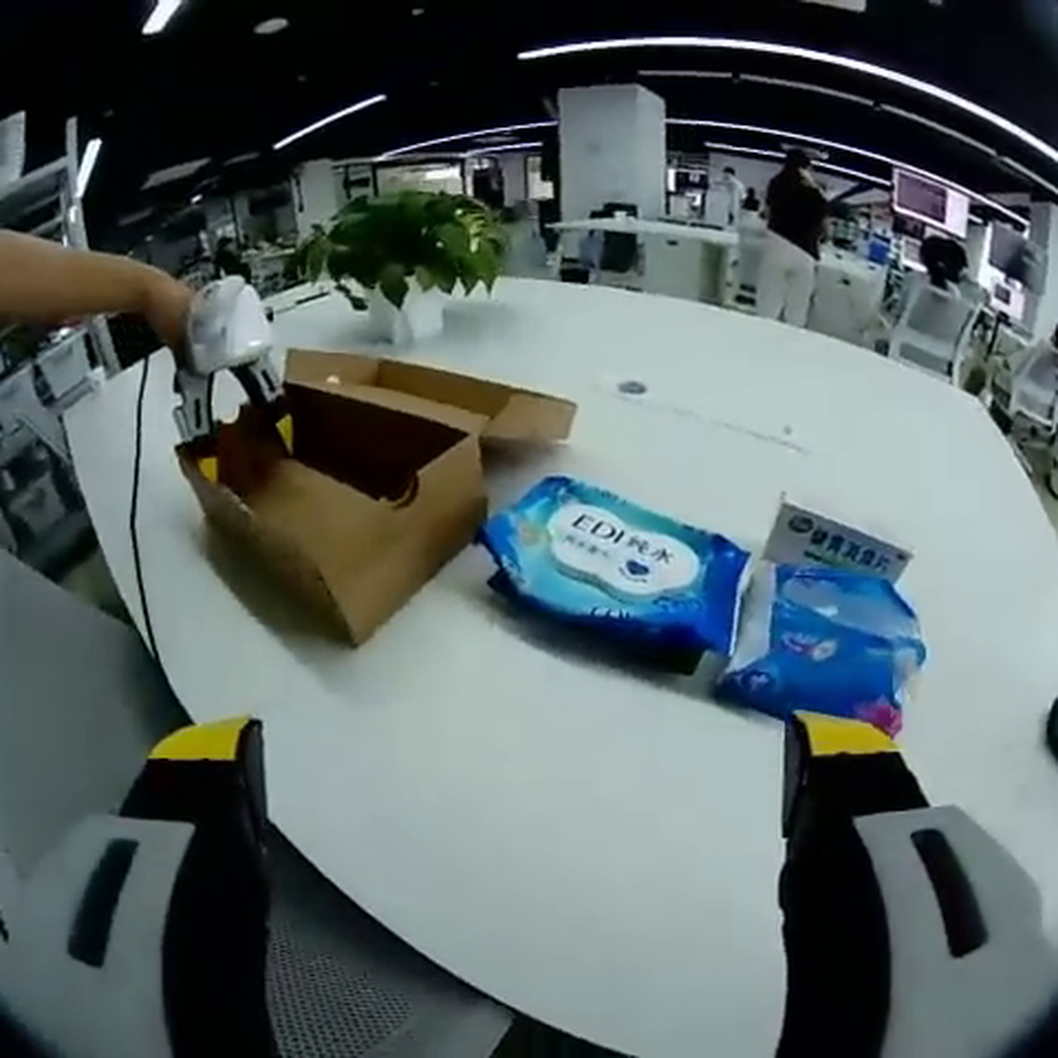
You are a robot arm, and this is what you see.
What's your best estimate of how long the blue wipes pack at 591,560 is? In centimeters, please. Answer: 17.2 centimeters
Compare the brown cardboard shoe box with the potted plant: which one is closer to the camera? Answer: the brown cardboard shoe box
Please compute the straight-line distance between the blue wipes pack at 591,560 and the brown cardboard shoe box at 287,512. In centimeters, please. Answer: 30.1 centimeters
